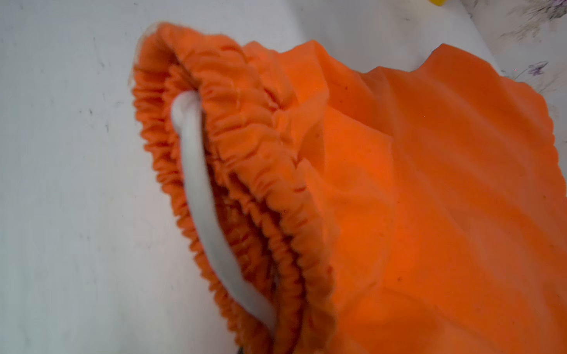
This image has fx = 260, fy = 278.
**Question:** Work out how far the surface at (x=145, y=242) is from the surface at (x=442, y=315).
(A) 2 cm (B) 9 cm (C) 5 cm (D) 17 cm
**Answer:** D

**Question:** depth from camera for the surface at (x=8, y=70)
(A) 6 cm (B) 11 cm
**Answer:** B

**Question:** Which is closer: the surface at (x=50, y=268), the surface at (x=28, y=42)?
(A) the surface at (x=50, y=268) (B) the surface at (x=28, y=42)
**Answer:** A

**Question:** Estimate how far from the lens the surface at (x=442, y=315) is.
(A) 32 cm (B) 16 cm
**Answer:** B

